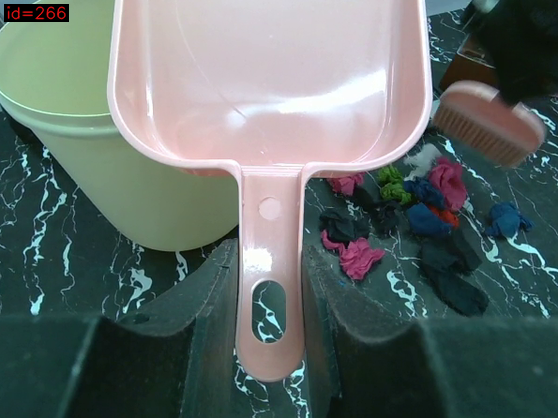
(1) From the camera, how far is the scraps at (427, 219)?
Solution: About 0.46 metres.
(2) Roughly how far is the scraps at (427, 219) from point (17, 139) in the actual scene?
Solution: Roughly 0.65 metres in a straight line.
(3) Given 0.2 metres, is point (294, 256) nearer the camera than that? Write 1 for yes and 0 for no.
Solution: 1
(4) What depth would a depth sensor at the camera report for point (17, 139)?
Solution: About 0.60 metres.
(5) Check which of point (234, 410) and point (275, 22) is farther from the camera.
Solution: Point (234, 410) is the farther one.
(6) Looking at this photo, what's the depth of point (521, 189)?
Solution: I'd estimate 0.51 metres.
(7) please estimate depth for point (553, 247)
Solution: It's 0.46 metres away.
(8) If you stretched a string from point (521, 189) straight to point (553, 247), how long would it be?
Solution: They're about 0.09 metres apart.
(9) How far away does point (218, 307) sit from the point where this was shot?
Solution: It's about 0.09 metres away.
